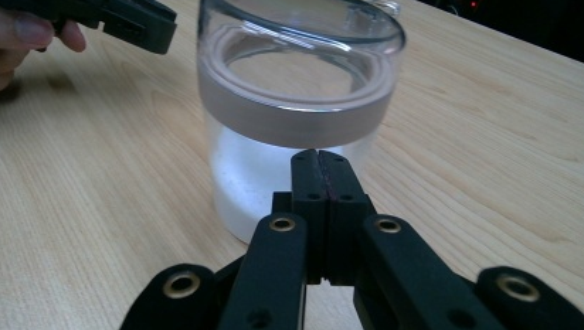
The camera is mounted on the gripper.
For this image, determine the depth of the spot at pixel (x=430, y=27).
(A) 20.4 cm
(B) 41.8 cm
(B) 41.8 cm
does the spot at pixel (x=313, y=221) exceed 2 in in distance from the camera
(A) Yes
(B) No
(A) Yes
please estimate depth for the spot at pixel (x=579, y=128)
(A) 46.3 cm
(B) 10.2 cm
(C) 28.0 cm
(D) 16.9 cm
(C) 28.0 cm
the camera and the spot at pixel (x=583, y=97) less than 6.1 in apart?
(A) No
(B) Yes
(A) No
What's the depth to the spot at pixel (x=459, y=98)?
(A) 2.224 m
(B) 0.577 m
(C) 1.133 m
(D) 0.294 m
(D) 0.294 m
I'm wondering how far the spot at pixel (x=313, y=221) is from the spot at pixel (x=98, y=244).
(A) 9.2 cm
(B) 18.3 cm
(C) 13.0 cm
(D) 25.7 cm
(C) 13.0 cm
